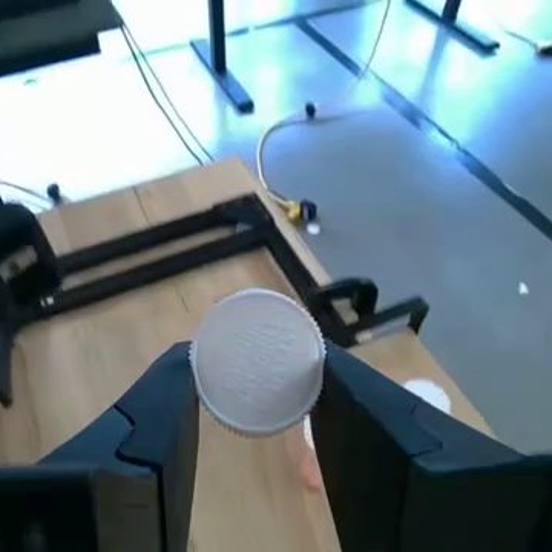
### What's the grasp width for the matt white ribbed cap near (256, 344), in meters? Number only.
0.026

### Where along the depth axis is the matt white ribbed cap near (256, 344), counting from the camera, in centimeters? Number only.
9.3

